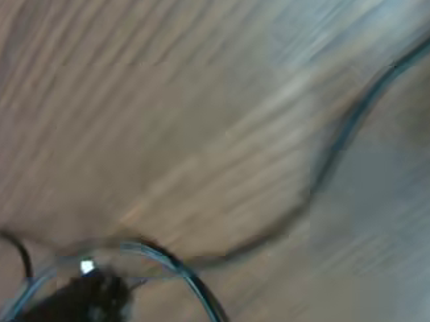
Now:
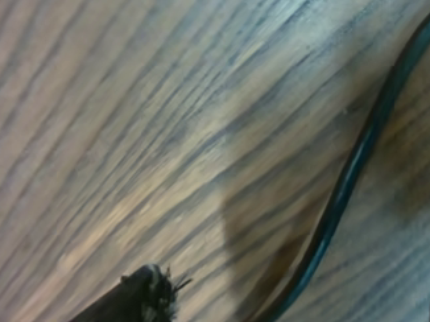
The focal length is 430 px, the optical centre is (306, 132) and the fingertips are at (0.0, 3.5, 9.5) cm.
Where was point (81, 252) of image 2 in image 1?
[168, 183]
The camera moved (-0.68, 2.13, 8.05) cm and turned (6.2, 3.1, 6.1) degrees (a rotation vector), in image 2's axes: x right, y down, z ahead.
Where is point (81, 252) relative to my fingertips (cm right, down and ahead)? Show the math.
Match in image 1: (168, 183)
Lens distortion: small
Without the rotation = (168, 183) rotated by (-6.2, -3.1, -6.1) degrees = (148, 249)
Parallax in x = 148 - 81 = 67 px
Pixels from centre = 148 - 306 = -158 px
Depth = (focal length * move right - pixels from centre * move ahead) / parallax = (430 * (-0.68) - (-158) * 8.05) / 67 = (-292.4 - (-1271.9)) / 67 = 979.5 / 67 = 14.6 cm
Right of the camera = (x - centre x) * depth / focal length = (81 - 306) * 14.6 / 430 = -7.6 cm
Down from the camera = (y - centre y) * depth / focal length = (252 - 132) * 14.6 / 430 = 4.1 cm
From the fingertips = (right, down, depth) - fingertips = (-7.6, 4.1, 14.6) - (0.0, 3.5, 9.5) = (-7.6, 0.6, 5.1) cm
Between the fingers? no
